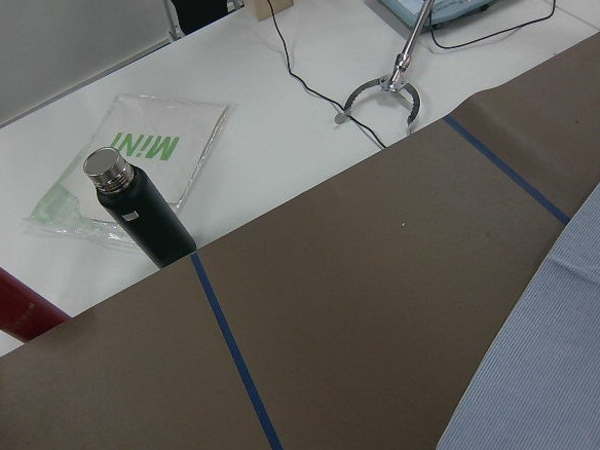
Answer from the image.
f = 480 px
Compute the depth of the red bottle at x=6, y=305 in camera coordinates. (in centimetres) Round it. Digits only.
60
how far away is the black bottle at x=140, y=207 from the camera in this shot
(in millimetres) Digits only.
617
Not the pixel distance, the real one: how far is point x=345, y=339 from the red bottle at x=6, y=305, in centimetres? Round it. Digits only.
43
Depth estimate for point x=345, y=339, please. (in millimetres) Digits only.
524
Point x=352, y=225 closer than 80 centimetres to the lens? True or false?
true
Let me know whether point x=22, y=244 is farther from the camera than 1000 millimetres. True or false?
false
